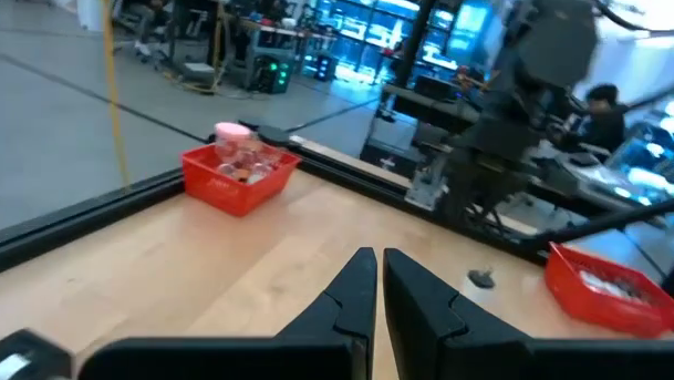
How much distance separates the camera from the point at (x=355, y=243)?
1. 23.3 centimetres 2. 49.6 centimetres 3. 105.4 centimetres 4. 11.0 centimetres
2
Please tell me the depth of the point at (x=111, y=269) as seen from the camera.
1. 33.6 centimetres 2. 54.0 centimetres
1
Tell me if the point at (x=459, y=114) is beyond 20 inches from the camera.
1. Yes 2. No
1
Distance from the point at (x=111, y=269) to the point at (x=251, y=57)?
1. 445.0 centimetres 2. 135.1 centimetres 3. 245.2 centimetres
1
